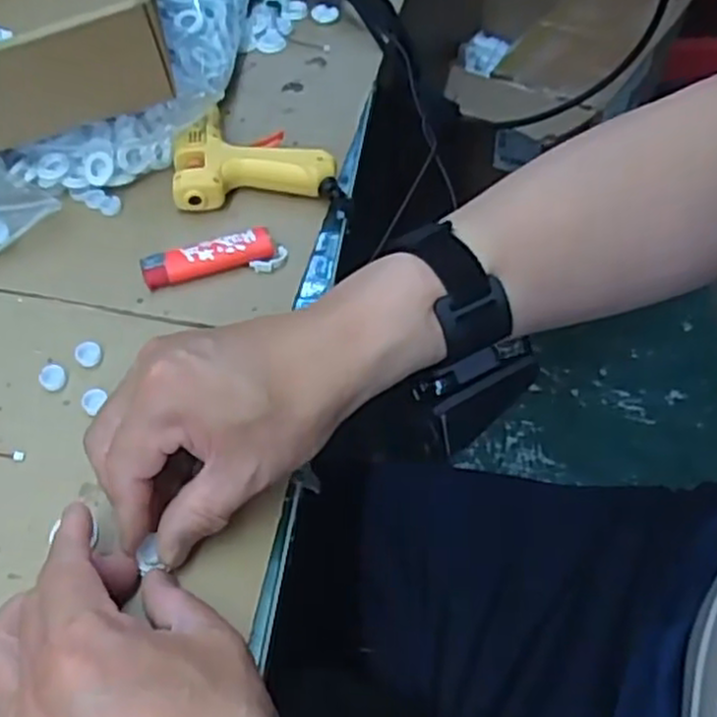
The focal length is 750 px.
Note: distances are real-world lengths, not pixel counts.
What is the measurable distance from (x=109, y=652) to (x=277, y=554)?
115 millimetres

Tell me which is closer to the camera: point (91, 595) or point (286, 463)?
point (91, 595)

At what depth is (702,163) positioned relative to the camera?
381 mm

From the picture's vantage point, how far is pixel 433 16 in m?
1.292

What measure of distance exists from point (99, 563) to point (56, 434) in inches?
3.51

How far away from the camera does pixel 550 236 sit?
0.365m

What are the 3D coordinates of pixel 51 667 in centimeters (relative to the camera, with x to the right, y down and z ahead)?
(-11.0, 11.1, 24.8)

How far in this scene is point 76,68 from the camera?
46.0cm

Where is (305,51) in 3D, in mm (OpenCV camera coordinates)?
(-48, -240, 608)

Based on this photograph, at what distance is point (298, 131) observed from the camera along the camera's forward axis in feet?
1.849

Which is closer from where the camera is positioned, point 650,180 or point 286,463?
point 286,463

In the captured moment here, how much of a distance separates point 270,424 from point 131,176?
0.264m

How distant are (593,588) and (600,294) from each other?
187 mm

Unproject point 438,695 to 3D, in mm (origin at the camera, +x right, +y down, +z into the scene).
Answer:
(45, 208, 462)

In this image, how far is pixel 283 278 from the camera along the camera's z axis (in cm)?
46.0

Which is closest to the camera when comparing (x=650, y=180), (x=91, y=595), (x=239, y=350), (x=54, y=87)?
(x=91, y=595)

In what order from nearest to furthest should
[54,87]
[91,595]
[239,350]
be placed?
[91,595], [239,350], [54,87]

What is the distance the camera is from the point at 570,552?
0.503 meters

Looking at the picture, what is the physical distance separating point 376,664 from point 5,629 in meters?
0.287

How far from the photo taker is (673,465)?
50.25 inches

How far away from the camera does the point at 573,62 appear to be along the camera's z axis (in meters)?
1.157

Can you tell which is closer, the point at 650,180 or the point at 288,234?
the point at 650,180

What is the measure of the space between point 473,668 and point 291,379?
0.249 m
